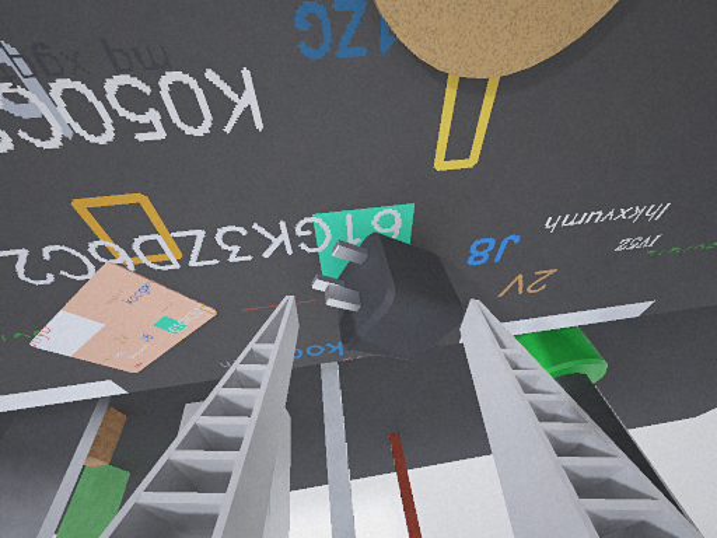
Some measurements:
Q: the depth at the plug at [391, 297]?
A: 11.1 cm
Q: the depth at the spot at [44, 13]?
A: 7.5 cm
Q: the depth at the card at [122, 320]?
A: 15.7 cm
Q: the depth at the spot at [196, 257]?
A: 13.6 cm
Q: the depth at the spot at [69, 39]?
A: 7.9 cm
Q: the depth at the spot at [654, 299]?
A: 22.6 cm
